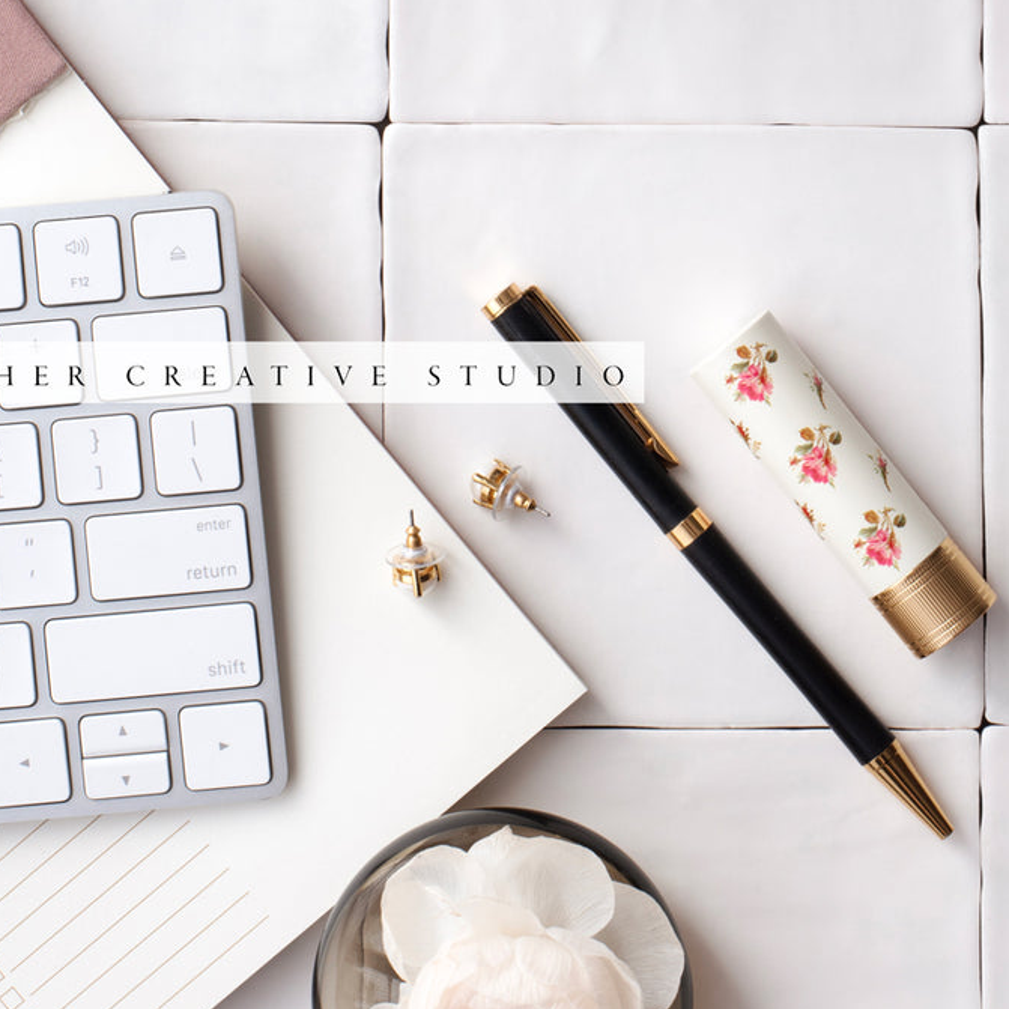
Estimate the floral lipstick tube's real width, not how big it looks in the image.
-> 0.019m.
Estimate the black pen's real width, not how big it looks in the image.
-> 0.008m.
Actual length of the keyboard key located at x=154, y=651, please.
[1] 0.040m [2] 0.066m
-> [1]
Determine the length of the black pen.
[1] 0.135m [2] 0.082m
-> [1]
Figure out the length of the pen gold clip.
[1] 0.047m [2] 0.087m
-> [1]
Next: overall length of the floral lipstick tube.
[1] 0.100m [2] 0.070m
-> [2]
